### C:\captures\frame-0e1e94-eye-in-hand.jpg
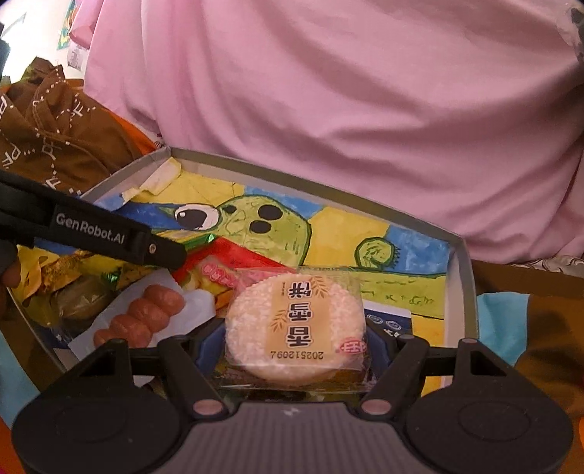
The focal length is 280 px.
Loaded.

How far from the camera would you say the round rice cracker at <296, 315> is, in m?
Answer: 0.125 m.
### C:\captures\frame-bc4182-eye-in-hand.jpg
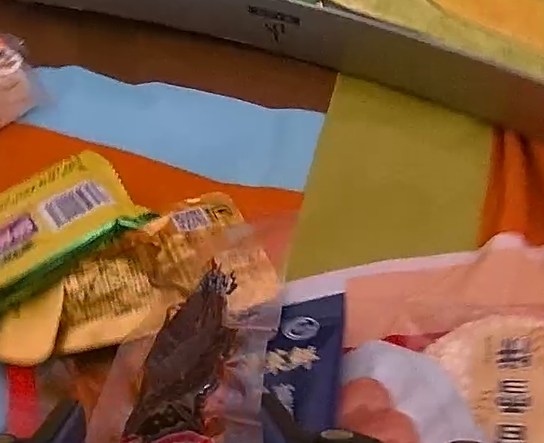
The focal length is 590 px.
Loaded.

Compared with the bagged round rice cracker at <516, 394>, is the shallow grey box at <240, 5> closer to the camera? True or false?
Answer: False.
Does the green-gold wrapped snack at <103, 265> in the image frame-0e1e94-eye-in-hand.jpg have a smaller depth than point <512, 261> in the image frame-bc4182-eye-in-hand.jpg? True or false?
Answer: True.
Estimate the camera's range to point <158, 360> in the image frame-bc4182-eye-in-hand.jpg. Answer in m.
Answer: 0.141 m.
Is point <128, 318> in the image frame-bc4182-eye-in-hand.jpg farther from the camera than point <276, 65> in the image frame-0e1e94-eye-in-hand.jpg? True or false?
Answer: False.
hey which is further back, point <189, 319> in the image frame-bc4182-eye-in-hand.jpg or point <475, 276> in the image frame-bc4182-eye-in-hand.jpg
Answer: Point <475, 276> in the image frame-bc4182-eye-in-hand.jpg.
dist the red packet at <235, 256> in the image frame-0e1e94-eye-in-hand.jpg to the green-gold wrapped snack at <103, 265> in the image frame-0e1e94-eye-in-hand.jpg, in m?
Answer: 0.101 m.
